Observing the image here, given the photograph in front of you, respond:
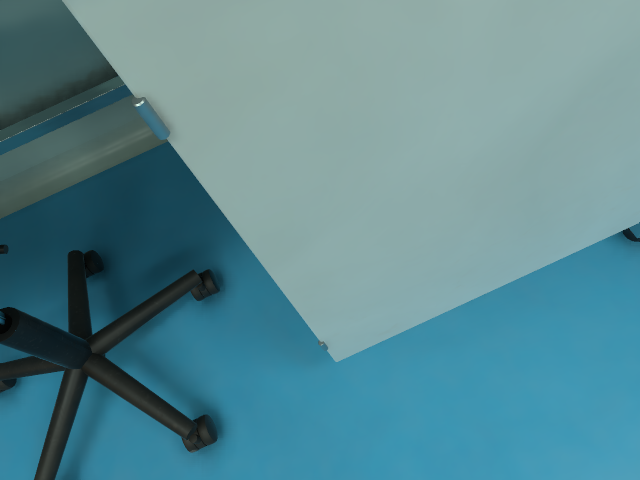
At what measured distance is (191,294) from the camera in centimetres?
100.4

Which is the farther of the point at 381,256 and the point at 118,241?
the point at 118,241

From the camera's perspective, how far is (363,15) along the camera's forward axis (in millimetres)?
282

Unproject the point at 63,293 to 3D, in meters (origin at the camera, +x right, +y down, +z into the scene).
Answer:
(-0.512, 0.107, 1.063)

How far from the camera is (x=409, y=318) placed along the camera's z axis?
74.4cm

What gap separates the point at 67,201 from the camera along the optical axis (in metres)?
1.167

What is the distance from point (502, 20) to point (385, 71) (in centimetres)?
7.8

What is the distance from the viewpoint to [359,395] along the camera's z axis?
86.1 cm

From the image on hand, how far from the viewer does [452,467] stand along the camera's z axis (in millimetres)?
789

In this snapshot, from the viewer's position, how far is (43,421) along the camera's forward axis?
952 mm

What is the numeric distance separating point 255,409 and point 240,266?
0.872 feet

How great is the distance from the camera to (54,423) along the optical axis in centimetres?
84.1

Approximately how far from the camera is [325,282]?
540 mm

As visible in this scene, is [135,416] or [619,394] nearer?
[619,394]

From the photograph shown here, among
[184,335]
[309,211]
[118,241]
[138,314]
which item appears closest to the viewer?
[309,211]

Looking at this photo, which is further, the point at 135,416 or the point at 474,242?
the point at 135,416

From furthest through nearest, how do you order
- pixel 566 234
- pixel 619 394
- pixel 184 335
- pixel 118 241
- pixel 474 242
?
1. pixel 118 241
2. pixel 184 335
3. pixel 619 394
4. pixel 566 234
5. pixel 474 242

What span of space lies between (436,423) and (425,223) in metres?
0.433

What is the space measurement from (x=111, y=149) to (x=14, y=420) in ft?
1.902

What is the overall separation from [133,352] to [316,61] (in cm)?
81.9

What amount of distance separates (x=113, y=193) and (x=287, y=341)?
52.8 cm

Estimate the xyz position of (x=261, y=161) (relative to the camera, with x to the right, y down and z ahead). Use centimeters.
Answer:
(-3.8, -5.1, 34.8)

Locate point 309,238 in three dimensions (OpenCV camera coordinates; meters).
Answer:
(-0.009, -0.001, 0.455)
